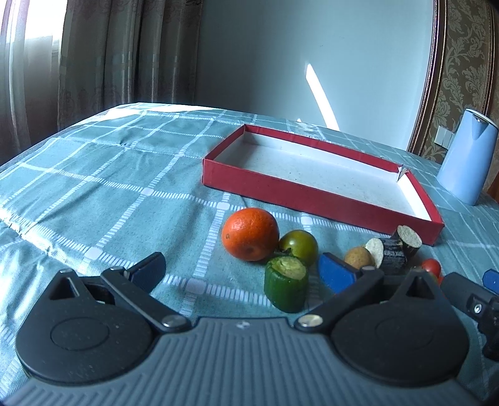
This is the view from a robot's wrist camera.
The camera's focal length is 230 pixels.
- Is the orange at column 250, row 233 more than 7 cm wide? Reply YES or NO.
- NO
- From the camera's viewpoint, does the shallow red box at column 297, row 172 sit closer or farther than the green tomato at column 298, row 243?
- farther
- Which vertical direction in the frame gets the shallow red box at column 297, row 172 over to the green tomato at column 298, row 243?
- down
